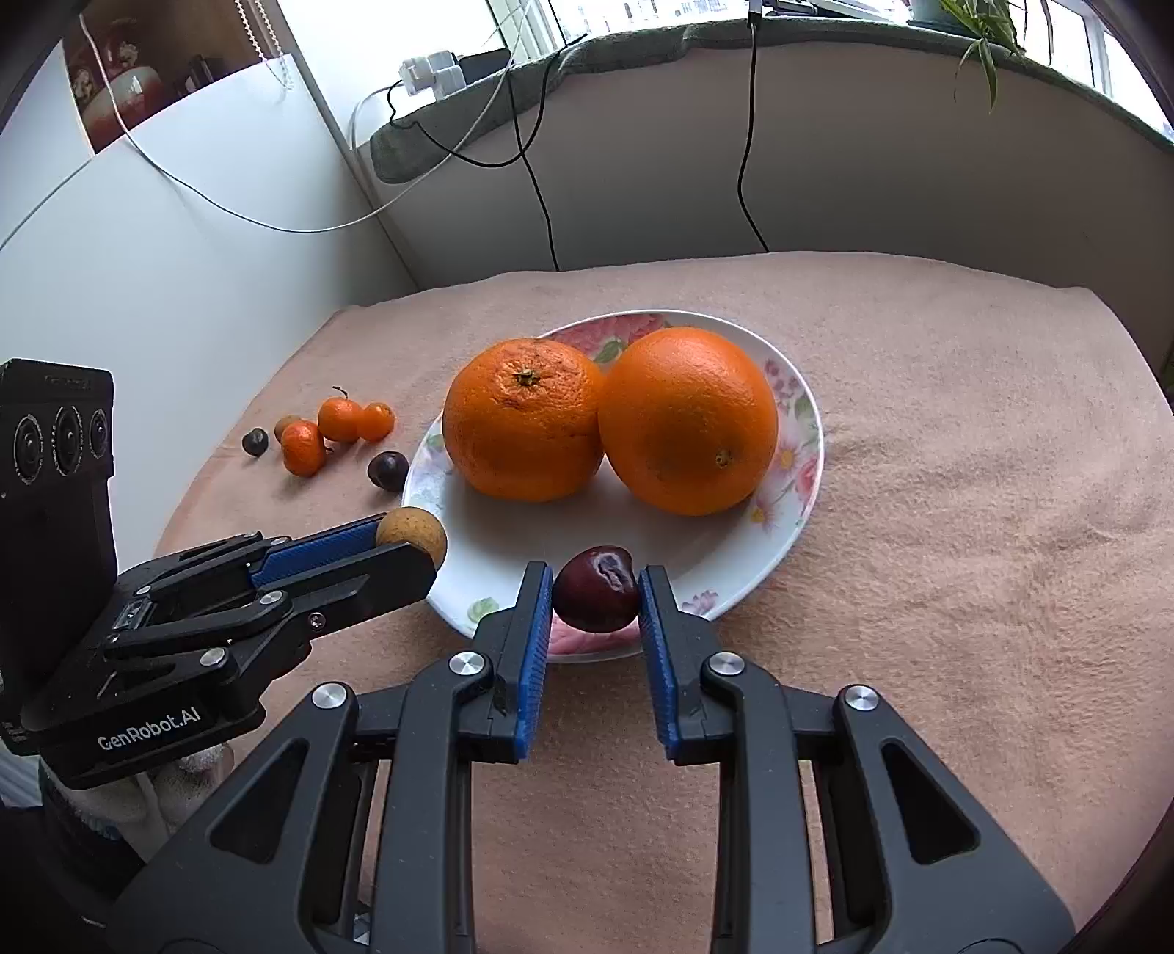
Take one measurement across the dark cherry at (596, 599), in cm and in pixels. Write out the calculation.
True size ~ 2.3 cm
Edges: (596, 547), (596, 632)
Size in pixels = 632 - 547 = 85 px
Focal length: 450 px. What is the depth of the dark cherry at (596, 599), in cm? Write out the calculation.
Distance from the camera = focal length * true size / size in pixels = 450 * 2.3 / 85 = 12.2 cm
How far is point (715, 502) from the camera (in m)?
0.141
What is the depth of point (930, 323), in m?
0.204
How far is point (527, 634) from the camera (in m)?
0.089
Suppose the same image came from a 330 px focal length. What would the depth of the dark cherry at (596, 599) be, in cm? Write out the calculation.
Distance from the camera = focal length * true size / size in pixels = 330 * 2.3 / 85 = 8.9 cm
